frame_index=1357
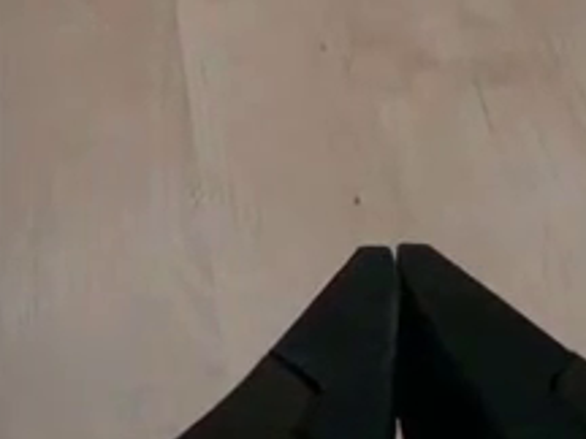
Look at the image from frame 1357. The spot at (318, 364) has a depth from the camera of 7.5 cm.
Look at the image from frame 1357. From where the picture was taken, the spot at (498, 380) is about 7.2 cm away.
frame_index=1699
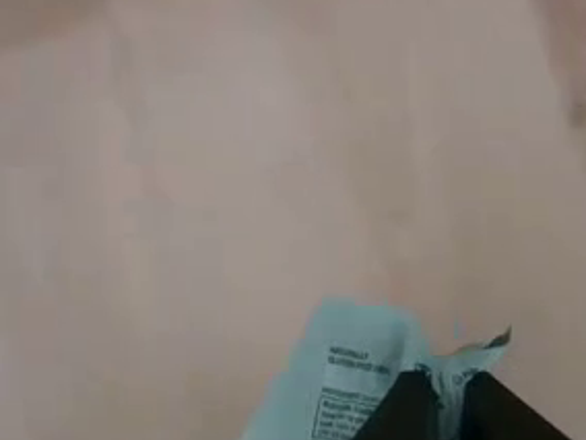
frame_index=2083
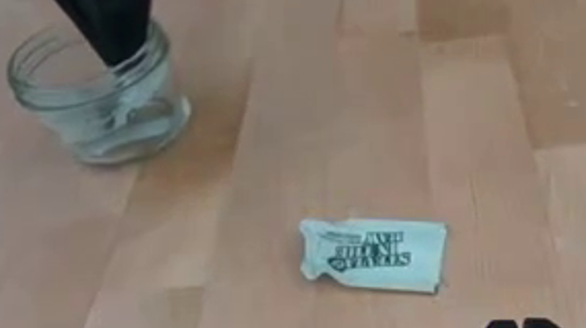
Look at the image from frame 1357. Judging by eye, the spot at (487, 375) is 7.4 cm from the camera.
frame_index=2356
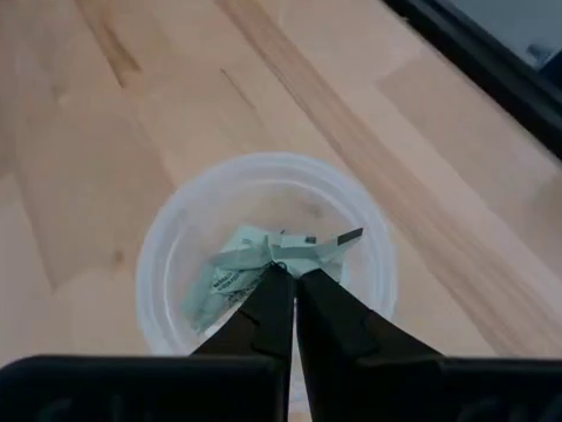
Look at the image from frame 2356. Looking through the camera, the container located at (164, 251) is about 15.8 cm away.
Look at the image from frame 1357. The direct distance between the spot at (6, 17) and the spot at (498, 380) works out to 19.9 cm.
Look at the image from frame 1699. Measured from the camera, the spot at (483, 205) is 14.2 cm away.
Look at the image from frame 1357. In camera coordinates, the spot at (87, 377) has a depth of 18.6 cm.
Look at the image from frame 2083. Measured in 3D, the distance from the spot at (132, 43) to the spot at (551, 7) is 22.3 cm.
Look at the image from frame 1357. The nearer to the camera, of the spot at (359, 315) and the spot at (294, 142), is the spot at (359, 315).
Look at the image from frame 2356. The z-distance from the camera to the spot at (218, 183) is 16.8 cm.
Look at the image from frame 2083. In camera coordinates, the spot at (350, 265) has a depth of 26.2 cm.
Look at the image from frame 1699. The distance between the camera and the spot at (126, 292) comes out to 15.5 cm.
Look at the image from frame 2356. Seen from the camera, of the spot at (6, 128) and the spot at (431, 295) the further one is the spot at (6, 128).
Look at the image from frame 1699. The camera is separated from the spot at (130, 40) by 16.1 cm.
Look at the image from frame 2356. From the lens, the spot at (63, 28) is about 29.2 cm away.
